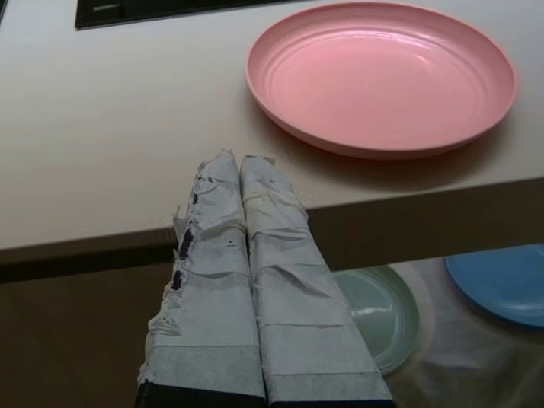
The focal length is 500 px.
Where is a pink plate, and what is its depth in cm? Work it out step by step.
Pixel: (381, 78)
Opposite edges: (248, 80), (516, 80)
Apparent size = 516 − 248 = 268 px
Actual size ≈ 19.1 cm
Distance = focal length × actual size / apparent size = 500 × 19.1 / 268 = 35.6 cm
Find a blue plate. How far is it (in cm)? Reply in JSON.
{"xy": [526, 282], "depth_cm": 71.5}
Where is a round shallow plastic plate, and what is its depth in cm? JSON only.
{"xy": [381, 301], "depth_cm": 71.4}
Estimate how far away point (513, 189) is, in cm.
33.1
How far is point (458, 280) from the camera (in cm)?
71.6
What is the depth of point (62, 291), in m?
0.357
